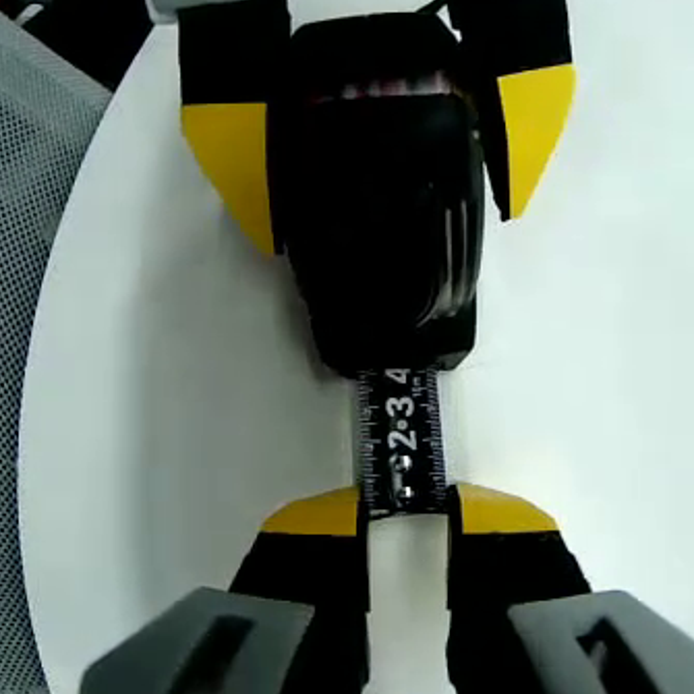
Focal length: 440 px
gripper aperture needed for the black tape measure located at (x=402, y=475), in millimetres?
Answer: 23 mm or so.
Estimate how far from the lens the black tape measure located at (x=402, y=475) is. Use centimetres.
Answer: Roughly 11.0 cm from the viewpoint.
